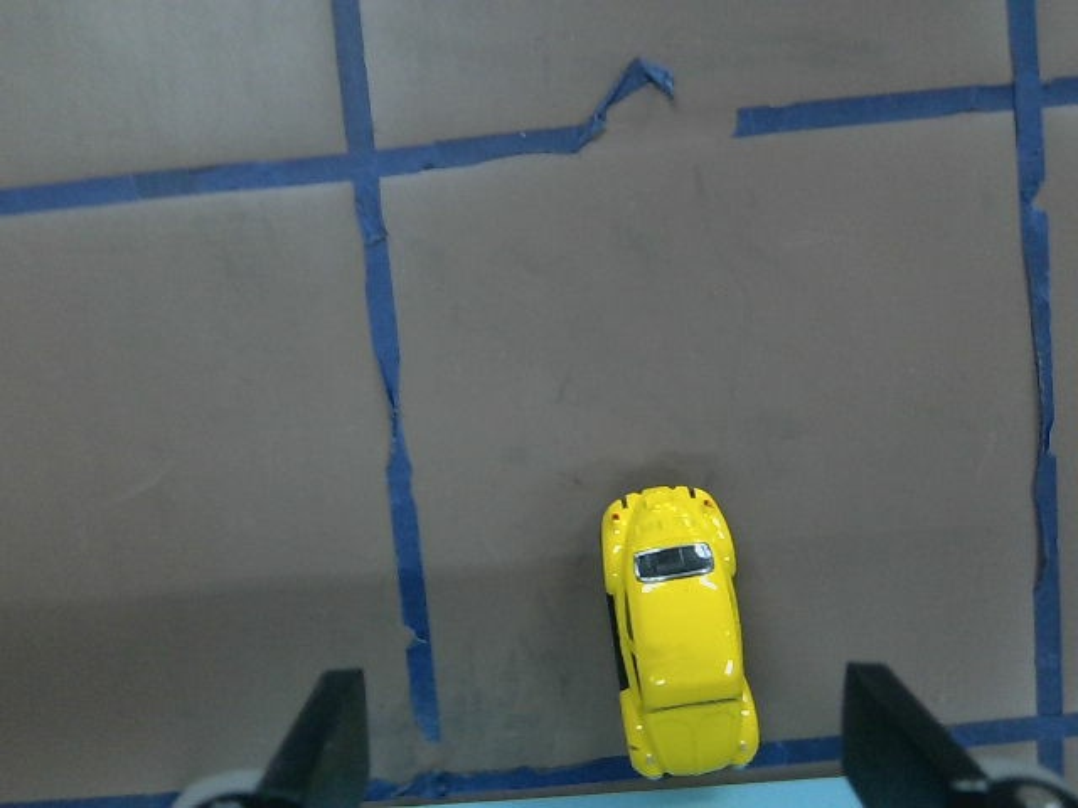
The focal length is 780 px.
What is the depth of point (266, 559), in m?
0.297
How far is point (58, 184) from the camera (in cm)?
28.7
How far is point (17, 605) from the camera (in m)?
0.301
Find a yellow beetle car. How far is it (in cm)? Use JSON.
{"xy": [667, 546], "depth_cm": 26.3}
